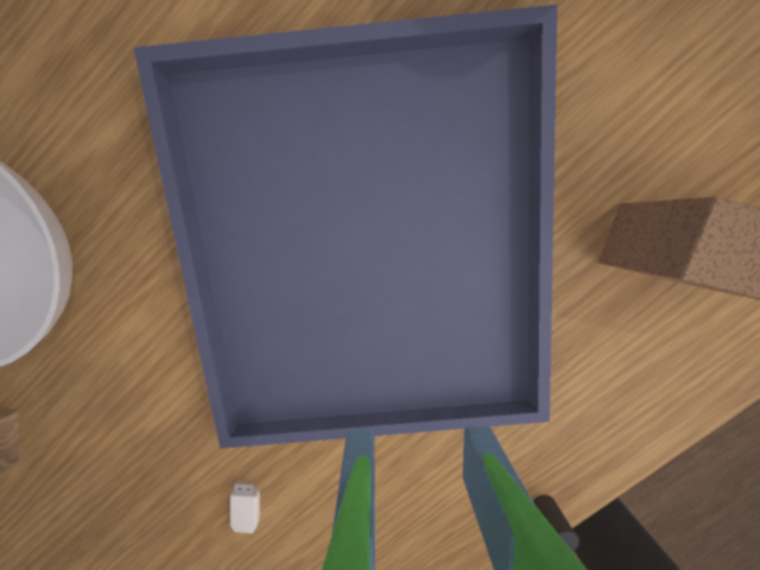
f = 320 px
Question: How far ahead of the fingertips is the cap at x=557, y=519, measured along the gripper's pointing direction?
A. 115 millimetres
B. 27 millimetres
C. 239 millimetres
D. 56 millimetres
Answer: A

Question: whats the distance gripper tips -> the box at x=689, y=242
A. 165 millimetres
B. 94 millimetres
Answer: A

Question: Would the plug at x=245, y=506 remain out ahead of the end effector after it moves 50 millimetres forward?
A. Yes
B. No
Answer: A

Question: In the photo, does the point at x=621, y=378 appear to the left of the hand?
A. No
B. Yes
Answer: A

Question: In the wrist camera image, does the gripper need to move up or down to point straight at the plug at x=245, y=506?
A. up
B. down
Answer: B

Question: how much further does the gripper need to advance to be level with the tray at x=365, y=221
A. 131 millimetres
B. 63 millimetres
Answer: A

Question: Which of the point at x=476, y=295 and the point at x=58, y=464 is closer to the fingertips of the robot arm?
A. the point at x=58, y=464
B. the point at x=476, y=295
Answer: B

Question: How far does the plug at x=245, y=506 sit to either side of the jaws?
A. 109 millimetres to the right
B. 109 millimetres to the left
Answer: B

